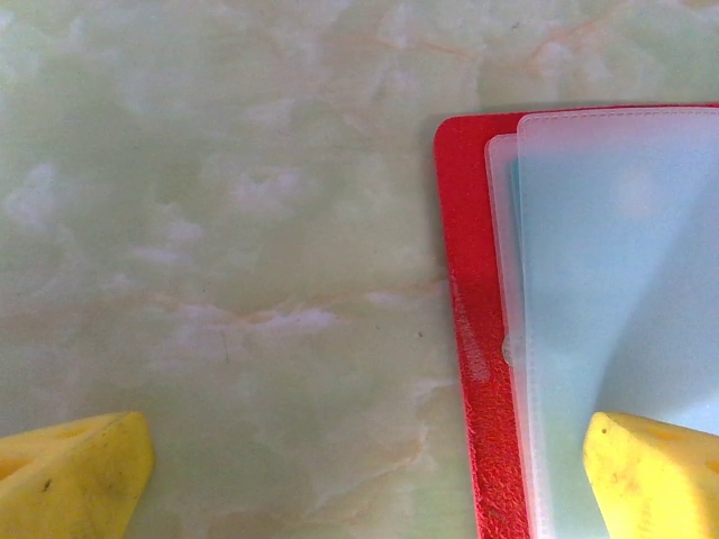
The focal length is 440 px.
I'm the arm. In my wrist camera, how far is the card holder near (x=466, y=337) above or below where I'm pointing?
Up 9 mm

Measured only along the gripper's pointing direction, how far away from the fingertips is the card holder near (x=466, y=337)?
13 mm

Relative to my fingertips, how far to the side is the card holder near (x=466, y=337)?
Right 23 mm

